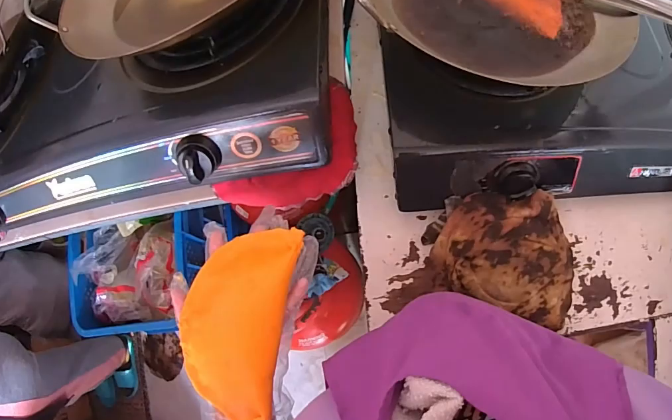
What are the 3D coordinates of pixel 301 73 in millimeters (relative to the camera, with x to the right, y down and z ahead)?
(-38, -137, 396)

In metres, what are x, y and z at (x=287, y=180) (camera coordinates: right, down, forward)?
(-0.057, -0.035, 0.479)

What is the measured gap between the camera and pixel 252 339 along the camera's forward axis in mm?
341

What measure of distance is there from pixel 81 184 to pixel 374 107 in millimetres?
414

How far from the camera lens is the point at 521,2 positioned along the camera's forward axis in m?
0.40

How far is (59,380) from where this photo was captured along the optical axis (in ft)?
2.98

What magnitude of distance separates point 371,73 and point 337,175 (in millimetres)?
199

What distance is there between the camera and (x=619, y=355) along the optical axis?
0.63 metres

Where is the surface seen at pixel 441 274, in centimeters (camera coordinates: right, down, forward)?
(13.3, 8.1, 49.9)

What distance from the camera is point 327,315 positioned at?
2.939 ft

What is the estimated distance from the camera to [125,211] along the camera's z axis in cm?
51.2

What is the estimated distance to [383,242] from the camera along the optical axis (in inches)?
20.70

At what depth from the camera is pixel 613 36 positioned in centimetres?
35.9

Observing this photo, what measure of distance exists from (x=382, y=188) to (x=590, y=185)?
0.33 m

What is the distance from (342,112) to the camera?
0.48 m

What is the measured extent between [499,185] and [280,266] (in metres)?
0.27
